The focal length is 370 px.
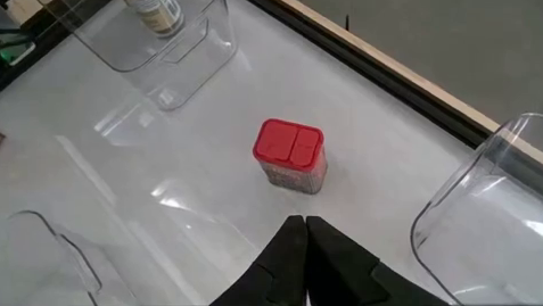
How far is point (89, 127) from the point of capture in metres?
0.537

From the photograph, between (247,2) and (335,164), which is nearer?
(335,164)

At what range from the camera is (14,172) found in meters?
0.530

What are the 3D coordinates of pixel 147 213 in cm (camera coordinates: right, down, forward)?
(-15.6, 7.6, 46.1)

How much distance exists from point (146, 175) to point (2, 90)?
32.9 cm

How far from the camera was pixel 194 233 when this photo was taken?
0.438 m

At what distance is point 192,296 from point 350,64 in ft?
1.139

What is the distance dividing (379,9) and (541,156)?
150.0cm

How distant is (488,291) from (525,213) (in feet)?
0.301

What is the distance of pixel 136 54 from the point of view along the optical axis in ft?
1.902

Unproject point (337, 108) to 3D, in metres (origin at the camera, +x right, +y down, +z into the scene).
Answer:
(0.083, -0.056, 0.470)

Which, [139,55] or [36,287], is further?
[139,55]

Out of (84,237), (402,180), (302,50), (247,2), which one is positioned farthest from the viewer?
(247,2)

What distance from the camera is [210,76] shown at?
0.532 metres

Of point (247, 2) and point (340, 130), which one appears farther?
point (247, 2)

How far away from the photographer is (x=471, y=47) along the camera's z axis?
1.493 metres

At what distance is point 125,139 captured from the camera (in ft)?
1.690

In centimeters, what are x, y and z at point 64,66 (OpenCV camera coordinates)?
(-33.5, -14.0, 60.0)

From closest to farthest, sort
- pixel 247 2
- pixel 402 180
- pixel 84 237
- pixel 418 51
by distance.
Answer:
pixel 402 180 → pixel 84 237 → pixel 247 2 → pixel 418 51

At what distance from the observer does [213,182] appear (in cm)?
46.1

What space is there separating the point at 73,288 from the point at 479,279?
17.92 inches

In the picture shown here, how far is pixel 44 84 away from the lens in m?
0.592

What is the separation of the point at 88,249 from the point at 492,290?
0.458m
